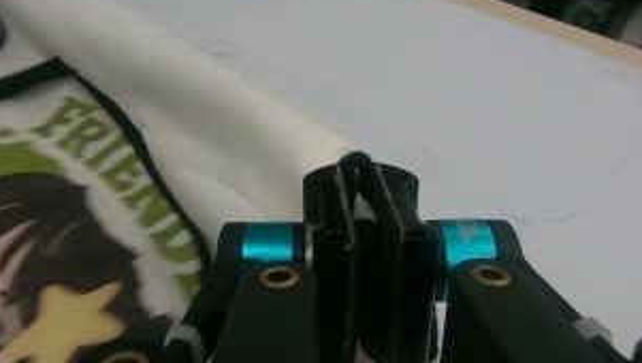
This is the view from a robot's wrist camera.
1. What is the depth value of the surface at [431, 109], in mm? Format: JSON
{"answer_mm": 271}
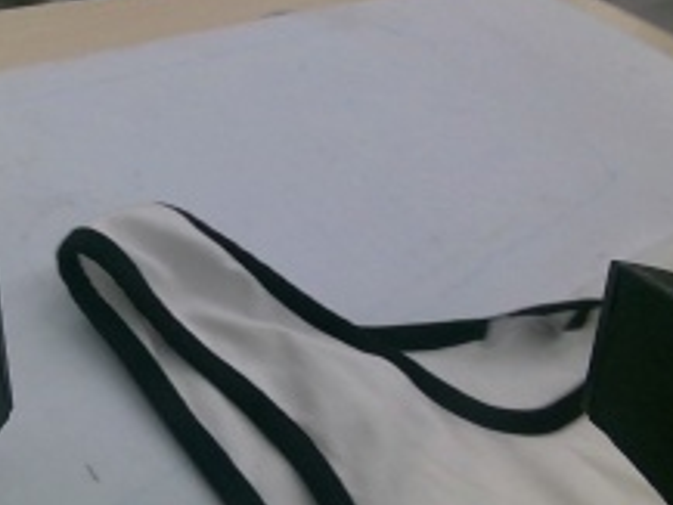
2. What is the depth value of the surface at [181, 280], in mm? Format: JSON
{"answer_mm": 221}
